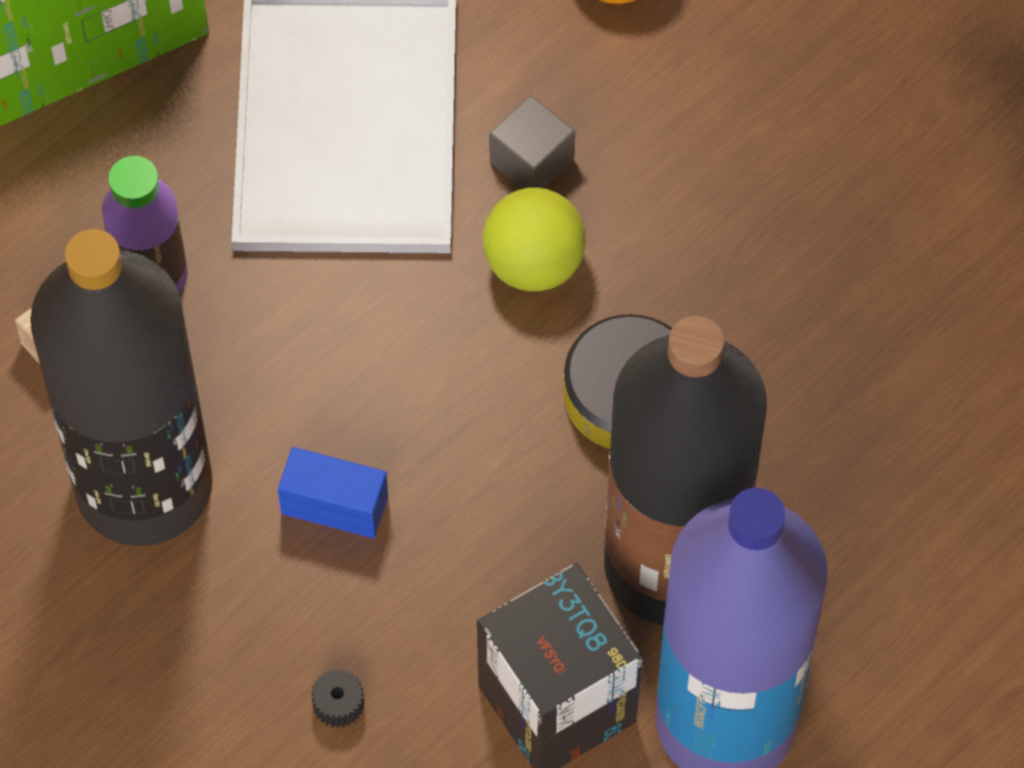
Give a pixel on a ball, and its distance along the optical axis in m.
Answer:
(534, 239), 2.300 m

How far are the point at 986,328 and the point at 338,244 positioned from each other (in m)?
0.42

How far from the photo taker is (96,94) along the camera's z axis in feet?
7.94

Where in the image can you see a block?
(333,492)

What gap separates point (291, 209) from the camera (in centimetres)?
237.8

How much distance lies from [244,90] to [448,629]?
0.41m

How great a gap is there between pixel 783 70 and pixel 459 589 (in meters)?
0.43

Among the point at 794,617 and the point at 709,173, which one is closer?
the point at 794,617

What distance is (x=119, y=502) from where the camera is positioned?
221.7 centimetres

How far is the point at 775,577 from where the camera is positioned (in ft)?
6.48

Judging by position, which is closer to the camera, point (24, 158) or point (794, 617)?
point (794, 617)

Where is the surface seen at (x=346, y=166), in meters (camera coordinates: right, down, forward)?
(-0.109, -0.144, 2.392)

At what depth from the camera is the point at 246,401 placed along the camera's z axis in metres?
2.32

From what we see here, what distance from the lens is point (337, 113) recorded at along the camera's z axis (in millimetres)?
2410

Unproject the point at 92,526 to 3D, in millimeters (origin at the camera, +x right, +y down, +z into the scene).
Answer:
(-264, 90, 2280)

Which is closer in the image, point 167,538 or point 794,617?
point 794,617

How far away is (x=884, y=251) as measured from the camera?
7.769ft

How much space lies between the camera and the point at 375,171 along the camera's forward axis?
7.843 feet

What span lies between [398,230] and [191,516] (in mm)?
244
